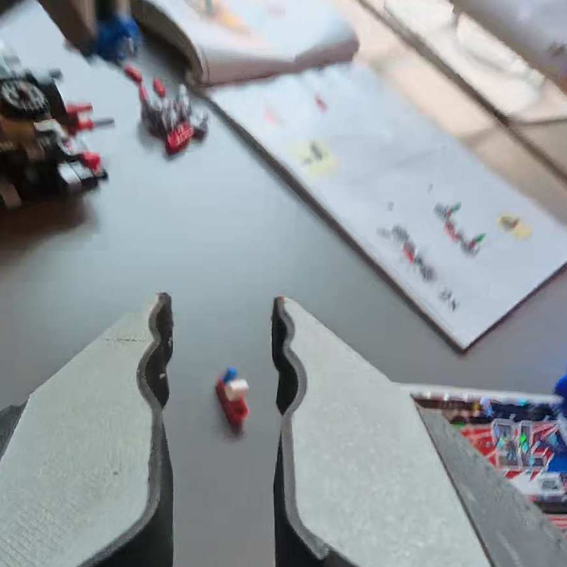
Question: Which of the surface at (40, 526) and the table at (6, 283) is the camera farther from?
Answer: table at (6, 283)

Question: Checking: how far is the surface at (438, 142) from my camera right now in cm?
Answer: 47.2

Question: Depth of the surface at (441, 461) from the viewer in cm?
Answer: 8.4

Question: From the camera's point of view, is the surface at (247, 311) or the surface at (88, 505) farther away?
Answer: surface at (247, 311)

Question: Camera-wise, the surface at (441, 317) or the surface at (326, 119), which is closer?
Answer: surface at (441, 317)

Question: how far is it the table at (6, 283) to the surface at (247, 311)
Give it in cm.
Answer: 11.8

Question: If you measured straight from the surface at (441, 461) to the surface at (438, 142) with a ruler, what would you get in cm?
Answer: 42.5

